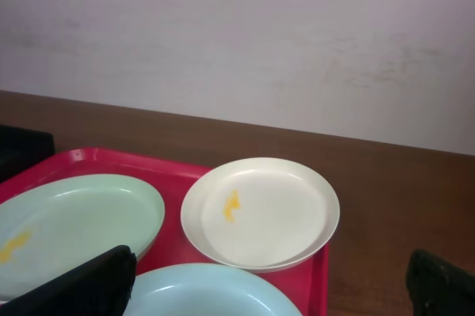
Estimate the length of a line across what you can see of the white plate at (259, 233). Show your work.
Physical span ≈ 18.3 cm
Opposite edges: (181, 215), (339, 215)
Apparent span = 339 − 181 = 158 px
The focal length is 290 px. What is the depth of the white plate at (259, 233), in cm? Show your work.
Distance = focal length × physical span / apparent span = 290 × 18.3 / 158 = 33.6 cm
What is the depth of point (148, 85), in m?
0.640
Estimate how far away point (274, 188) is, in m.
0.393
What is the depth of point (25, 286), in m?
0.255
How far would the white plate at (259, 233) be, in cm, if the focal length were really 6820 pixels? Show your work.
Distance = focal length × physical span / apparent span = 6820 × 18.3 / 158 = 789.9 cm
